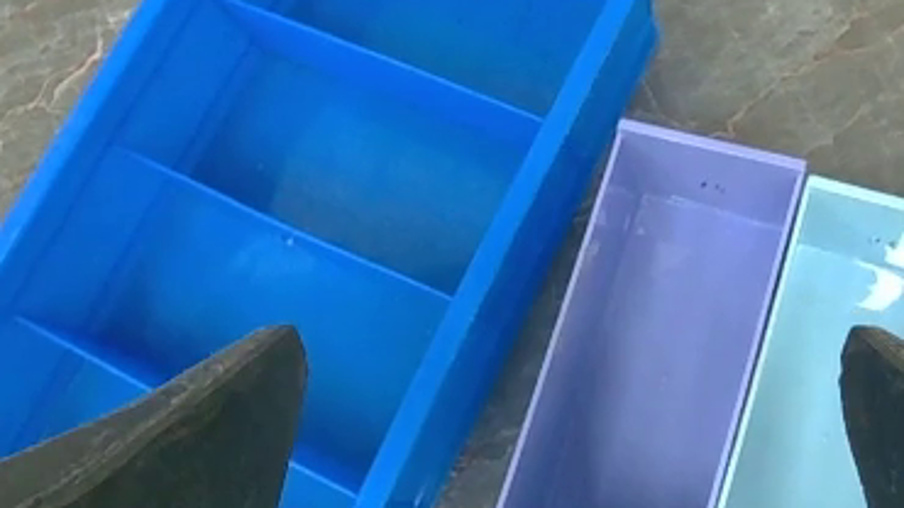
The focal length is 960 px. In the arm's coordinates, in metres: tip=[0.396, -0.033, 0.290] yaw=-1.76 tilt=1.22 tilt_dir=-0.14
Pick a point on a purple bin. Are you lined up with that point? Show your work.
Purple bin: pixel (638, 401)
Going straight down, the gripper lands at: (660, 481)
Gap right in the image ≈ -0.008 m
Gap up in the image ≈ 0.033 m
Image right, in the arm's axes = (cos(yaw), sin(yaw)) = (cos(-1.76), sin(-1.76)) = (-0.188, -0.982)
Image up, in the arm's axes = (-sin(yaw), cos(yaw)) = (0.982, -0.188)
Move = gap right × image right + gap up × image up = -0.008 × (-0.188, -0.982) + 0.033 × (0.982, -0.188) = (0.034, 0.002) m
Goal = tip + move = (0.396, -0.033) + (0.034, 0.002) = (0.430, -0.031) m
Length of the move = √(0.034² + 0.002²) = 0.034 m
Lined up (within 0.02 m)? 0.034 ≥ 0.02, so no
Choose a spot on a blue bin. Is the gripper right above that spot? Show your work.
Blue bin: pixel (338, 133)
Going straight down, the gripper lands at: (660, 481)
Gap right in the image ≈ -0.152 m
Gap up in the image ≈ 0.166 m
Image right, in the arm's axes = (cos(yaw), sin(yaw)) = (cos(-1.76), sin(-1.76)) = (-0.188, -0.982)
Image up, in the arm's axes = (-sin(yaw), cos(yaw)) = (0.982, -0.188)
Move = gap right × image right + gap up × image up = -0.152 × (-0.188, -0.982) + 0.166 × (0.982, -0.188) = (0.192, 0.118) m
Goal = tip + move = (0.396, -0.033) + (0.192, 0.118) = (0.588, 0.085) m
Length of the move = √(0.192² + 0.118²) = 0.225 m
Lined up (within 0.02 m)? 0.225 ≥ 0.02, so no
